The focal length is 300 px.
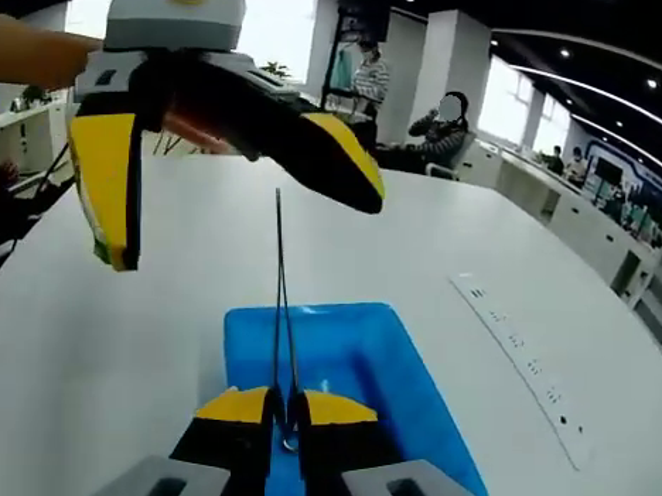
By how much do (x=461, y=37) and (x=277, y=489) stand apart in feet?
14.985

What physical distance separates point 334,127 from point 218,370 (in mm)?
179

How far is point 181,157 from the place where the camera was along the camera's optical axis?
1.846 ft

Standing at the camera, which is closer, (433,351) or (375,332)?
(375,332)

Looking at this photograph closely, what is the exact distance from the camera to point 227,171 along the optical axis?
20.85 inches

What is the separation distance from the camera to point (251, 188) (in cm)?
47.9

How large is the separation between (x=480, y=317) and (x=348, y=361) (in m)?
0.187

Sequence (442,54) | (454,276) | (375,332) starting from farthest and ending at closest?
(442,54) > (454,276) > (375,332)

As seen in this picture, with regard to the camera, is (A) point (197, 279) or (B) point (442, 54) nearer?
(A) point (197, 279)

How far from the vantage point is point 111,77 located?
3.22 inches

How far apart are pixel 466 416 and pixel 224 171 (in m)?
0.534

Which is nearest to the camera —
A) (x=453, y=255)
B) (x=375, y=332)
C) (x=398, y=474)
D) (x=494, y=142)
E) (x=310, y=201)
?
(x=398, y=474)

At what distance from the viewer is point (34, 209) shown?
1.663ft

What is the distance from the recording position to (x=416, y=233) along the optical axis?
0.466m

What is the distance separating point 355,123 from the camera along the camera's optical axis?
2.147 metres

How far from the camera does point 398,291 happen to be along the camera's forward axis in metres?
0.325

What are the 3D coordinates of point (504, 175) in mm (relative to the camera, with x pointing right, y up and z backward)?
(1776, 725, -2601)

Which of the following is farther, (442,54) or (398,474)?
(442,54)

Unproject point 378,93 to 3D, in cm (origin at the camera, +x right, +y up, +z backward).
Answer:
(36.6, 109.0, -191.0)

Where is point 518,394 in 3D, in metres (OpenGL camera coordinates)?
(0.190, -0.139, -0.224)

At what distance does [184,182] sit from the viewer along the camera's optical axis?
17.85 inches

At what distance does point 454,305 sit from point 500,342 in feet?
0.234

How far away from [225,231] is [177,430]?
0.254 m
